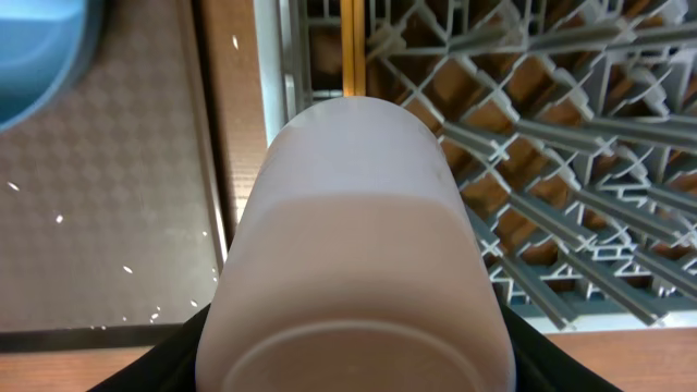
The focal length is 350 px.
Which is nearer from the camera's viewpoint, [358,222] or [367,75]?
[358,222]

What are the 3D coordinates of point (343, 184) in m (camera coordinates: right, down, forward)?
(0.000, -0.002, 0.075)

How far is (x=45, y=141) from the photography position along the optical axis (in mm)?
254

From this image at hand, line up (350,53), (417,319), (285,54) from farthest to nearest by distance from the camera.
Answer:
(350,53)
(285,54)
(417,319)

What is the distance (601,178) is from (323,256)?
0.278 metres

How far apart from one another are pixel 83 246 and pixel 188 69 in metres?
0.168

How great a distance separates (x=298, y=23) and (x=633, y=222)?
0.234 meters

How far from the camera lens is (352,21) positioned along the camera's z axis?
0.708 ft

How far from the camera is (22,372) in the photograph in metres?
0.319

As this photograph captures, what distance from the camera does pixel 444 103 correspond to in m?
0.253

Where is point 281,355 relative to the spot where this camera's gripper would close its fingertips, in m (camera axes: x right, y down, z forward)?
(-0.010, -0.008, -0.036)

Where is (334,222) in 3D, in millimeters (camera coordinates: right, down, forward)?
(-2, 5, 67)

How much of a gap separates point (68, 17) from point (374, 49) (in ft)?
0.656

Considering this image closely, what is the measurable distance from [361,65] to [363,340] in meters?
0.197

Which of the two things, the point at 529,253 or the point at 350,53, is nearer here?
the point at 350,53

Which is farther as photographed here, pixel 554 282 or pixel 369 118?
pixel 554 282

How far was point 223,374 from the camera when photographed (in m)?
0.061

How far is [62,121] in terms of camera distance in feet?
0.820

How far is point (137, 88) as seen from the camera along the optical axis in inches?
9.64

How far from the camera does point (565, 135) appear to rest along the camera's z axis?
0.647 feet

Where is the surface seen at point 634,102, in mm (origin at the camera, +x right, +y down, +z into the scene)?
(203, -64, 246)

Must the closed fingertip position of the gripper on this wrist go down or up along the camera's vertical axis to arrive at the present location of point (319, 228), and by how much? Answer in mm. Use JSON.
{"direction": "up", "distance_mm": 28}

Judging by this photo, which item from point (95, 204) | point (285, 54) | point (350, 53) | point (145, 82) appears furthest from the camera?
point (95, 204)

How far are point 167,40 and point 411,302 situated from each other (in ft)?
0.827

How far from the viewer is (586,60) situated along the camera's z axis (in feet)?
0.770

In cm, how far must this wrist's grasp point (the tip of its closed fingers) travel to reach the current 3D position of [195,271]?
23.2

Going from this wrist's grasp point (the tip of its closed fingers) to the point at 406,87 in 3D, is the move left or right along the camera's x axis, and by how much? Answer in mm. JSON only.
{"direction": "right", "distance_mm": 42}
